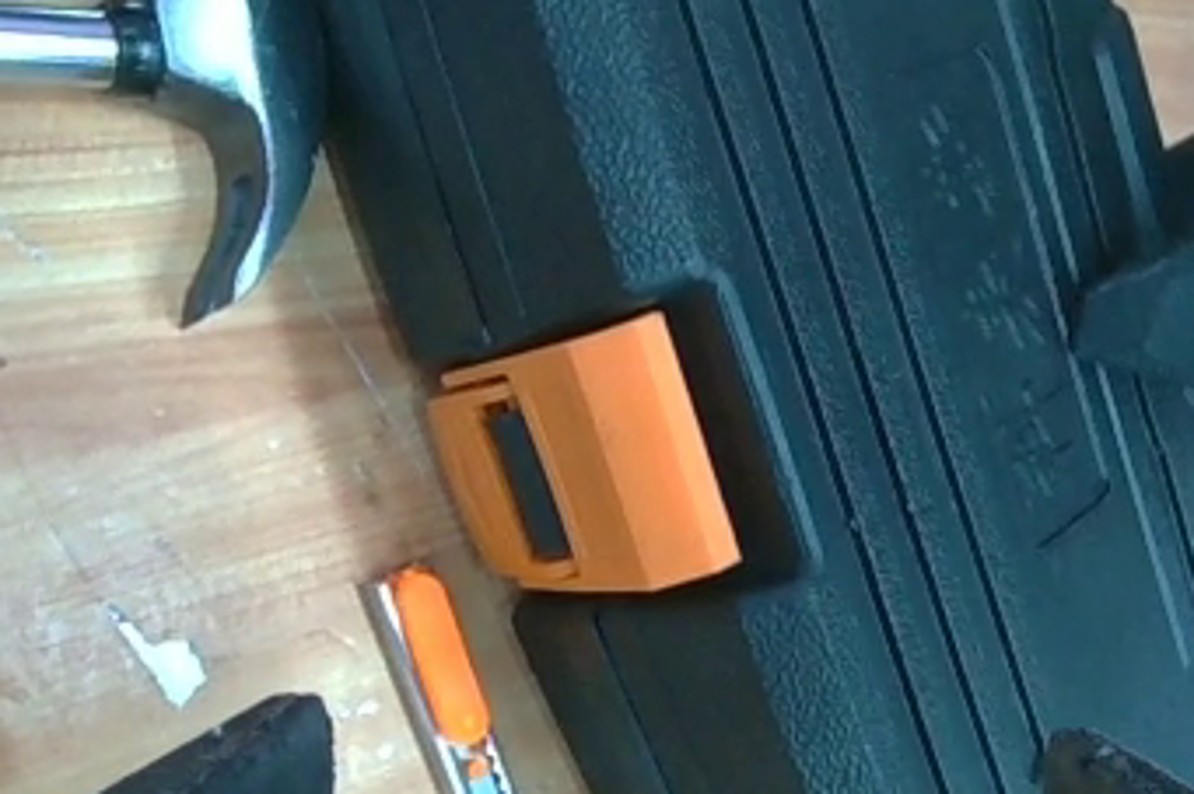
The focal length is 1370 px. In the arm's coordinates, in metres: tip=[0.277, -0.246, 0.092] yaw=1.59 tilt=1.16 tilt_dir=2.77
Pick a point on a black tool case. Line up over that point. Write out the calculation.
Black tool case: at (730, 33)
Where the gripper would land: (332, 738)
Gap right in the image ≈ 0.017 m
Gap up in the image ≈ 0.096 m
Image right, in the arm's axes = (cos(yaw), sin(yaw)) = (cos(1.59), sin(1.59)) = (-0.019, 1.000)
Image up, in the arm's axes = (-sin(yaw), cos(yaw)) = (-1.000, -0.019)
Move = gap right × image right + gap up × image up = 0.017 × (-0.019, 1.000) + 0.096 × (-1.000, -0.019) = (-0.096, 0.015) m
Goal = tip + move = (0.277, -0.246) + (-0.096, 0.015) = (0.181, -0.231) m
Length of the move = √((-0.096)² + 0.015²) = 0.097 m
Lined up before moving (within 0.02 m)? 0.097 ≥ 0.02, so no
